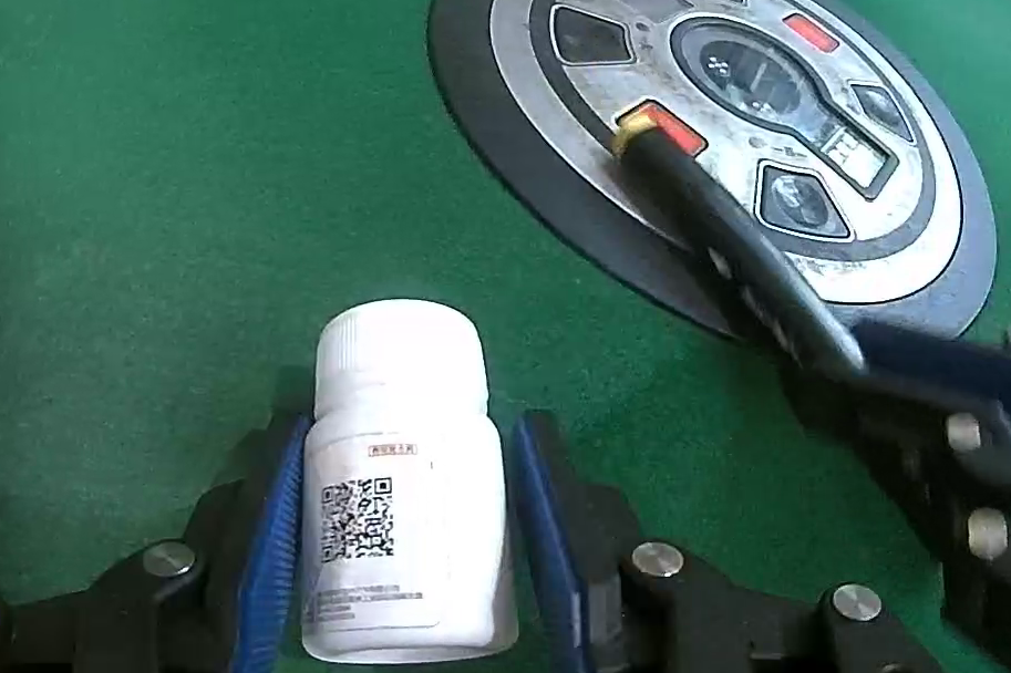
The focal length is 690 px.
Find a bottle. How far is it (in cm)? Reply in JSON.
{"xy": [406, 480], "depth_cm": 9.6}
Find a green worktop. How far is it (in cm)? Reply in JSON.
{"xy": [179, 60], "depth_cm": 19.5}
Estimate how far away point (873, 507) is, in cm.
12.7
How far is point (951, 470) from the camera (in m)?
0.10
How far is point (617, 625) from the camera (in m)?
0.07
